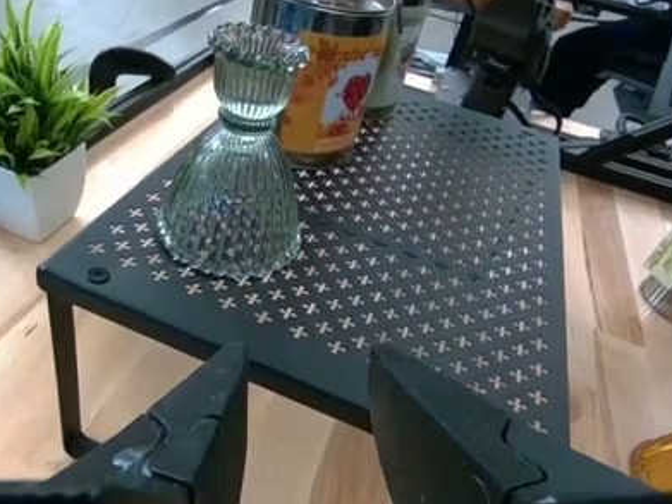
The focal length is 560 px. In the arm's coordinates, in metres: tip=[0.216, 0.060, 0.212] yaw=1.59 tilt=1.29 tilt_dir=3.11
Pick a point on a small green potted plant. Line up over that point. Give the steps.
Small green potted plant: at (28, 114)
Where the gripper would land: below the image
Offset right in the image: about -0.155 m
Offset up in the image: about 0.284 m
Image right, in the arm's axes = (cos(yaw), sin(yaw)) = (cos(1.59), sin(1.59)) = (-0.019, 1.000)
Image up, in the arm's axes = (-sin(yaw), cos(yaw)) = (-1.000, -0.019)
Move = offset right * image right + offset up * image up = -0.155 * (-0.019, 1.000) + 0.284 * (-1.000, -0.019) = (-0.281, -0.160) m
Goal = tip + move = (0.216, 0.060) + (-0.281, -0.160) = (-0.065, -0.100) m
Length of the move = sqrt((-0.281)^2 + (-0.160)^2) = 0.323 m
Already lined up (within 0.02 m)? 0.323 >= 0.02, so no
